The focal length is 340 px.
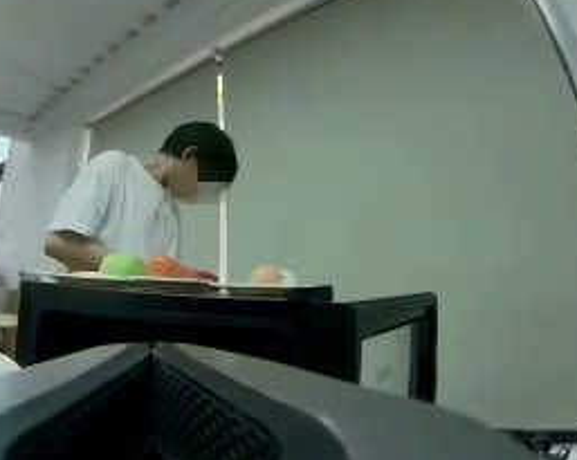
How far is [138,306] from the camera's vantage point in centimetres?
36.5

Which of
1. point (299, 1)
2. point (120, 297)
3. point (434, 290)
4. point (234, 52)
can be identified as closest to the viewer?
point (120, 297)

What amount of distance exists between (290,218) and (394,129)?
0.64 m

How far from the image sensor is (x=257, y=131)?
1.91 metres

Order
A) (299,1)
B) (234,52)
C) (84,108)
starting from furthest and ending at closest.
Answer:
(84,108) → (234,52) → (299,1)

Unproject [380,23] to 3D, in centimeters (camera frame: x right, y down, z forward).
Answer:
(51.3, -97.4, 158.5)

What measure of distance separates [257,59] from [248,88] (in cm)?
19.1

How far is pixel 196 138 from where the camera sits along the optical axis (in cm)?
94.8

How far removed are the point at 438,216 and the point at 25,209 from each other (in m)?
3.83

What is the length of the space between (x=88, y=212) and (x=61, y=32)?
219.4 centimetres

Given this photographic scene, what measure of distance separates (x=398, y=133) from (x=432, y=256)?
0.53m

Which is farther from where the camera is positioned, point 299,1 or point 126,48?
point 126,48

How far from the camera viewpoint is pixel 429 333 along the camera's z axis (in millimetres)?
595

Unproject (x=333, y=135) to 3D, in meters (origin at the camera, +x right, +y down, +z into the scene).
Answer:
(0.229, -0.446, 1.689)

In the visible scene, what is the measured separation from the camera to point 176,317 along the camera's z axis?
0.37m

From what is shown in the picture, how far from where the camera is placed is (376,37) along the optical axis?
159.3 centimetres

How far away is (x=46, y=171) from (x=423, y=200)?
3387 millimetres

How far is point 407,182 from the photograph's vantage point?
1.51 meters

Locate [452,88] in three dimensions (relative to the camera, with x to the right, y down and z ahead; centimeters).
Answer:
(72.2, -55.8, 143.0)

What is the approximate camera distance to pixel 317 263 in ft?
5.54

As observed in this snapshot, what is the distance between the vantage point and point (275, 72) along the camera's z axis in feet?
6.14

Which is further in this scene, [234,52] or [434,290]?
[234,52]
